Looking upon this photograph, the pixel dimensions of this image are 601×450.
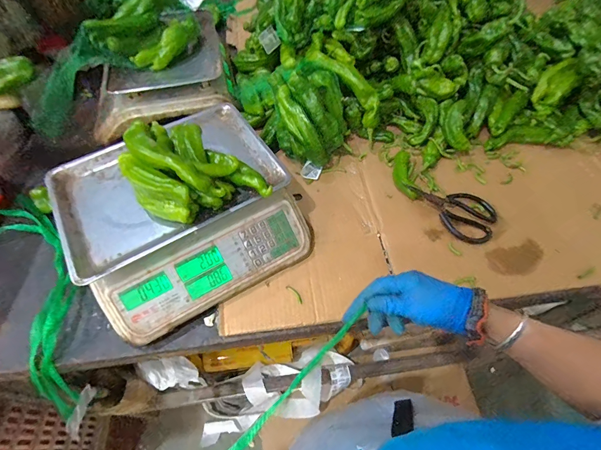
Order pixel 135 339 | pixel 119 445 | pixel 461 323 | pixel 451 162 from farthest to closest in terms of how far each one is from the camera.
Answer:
pixel 119 445, pixel 451 162, pixel 135 339, pixel 461 323

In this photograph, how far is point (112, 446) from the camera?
106.7 centimetres

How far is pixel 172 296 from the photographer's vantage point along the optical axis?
0.494 metres

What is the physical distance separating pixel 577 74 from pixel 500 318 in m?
0.610

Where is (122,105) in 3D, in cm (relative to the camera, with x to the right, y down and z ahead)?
(-37.3, -25.0, 68.6)

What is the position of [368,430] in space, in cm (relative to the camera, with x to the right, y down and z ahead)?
(10.9, 32.9, 52.4)

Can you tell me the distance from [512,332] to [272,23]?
2.512 feet

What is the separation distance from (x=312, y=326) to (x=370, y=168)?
353 mm

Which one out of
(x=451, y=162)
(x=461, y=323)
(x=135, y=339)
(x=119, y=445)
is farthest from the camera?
(x=119, y=445)

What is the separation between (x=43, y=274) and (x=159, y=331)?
0.262m

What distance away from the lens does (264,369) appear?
116.5cm

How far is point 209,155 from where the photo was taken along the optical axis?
51.3cm

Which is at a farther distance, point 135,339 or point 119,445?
point 119,445

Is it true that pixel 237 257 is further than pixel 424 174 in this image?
No

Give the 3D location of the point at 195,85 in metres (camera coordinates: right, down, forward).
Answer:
(-0.224, -0.297, 0.699)

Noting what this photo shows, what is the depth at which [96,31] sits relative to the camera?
0.691m

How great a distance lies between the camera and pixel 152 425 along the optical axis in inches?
45.57

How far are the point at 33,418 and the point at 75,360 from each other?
0.376 metres

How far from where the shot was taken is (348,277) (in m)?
0.560

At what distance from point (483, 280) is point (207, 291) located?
0.453 meters

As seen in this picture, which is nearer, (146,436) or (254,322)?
(254,322)

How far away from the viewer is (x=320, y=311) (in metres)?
0.521

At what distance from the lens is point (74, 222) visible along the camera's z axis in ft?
1.607
